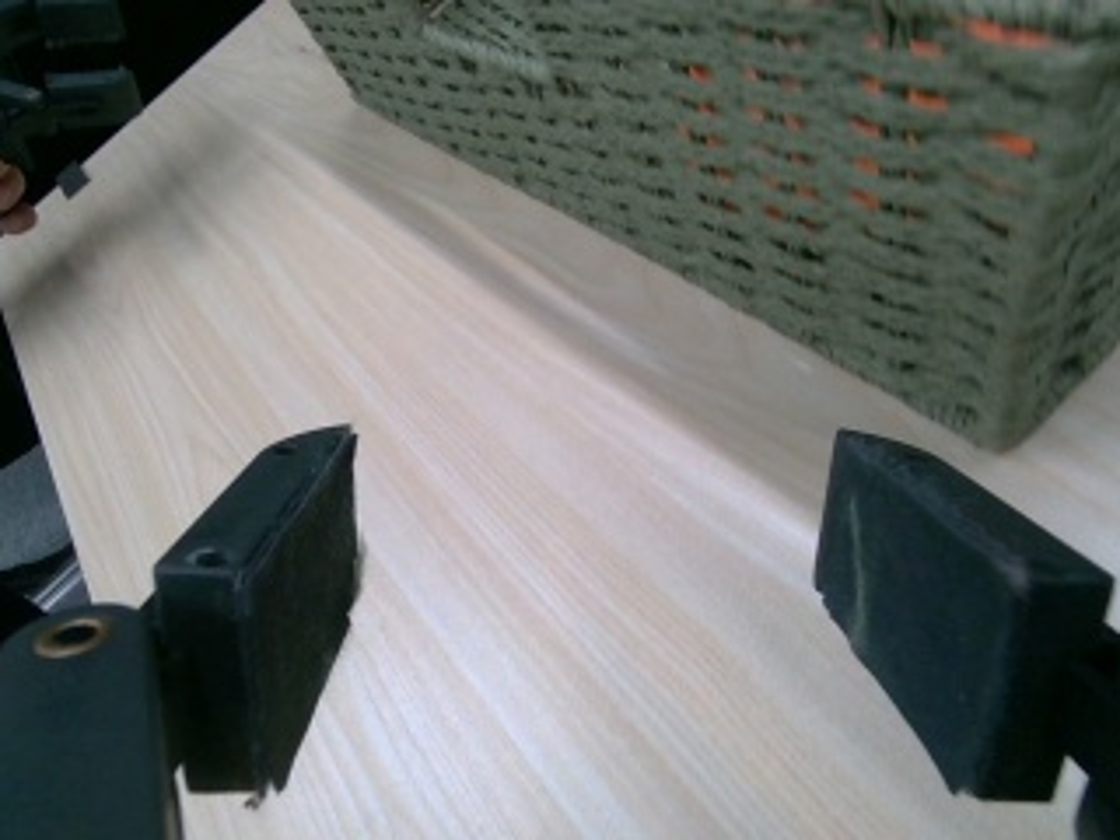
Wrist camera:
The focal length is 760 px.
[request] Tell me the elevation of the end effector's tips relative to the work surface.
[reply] 10.9 cm
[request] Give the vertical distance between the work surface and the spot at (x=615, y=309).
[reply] 0.0 cm
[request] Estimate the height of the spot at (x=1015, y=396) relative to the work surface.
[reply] 2.4 cm
